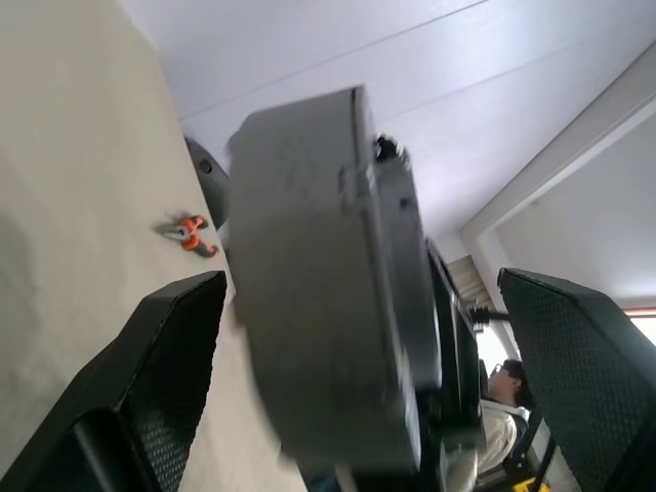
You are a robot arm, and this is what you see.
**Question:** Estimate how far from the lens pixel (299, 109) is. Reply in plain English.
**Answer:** Measured from the camera, pixel (299, 109) is 3.4 inches away.

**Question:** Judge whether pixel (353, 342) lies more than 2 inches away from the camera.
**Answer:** Yes.

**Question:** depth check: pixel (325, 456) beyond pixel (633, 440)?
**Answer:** Yes.

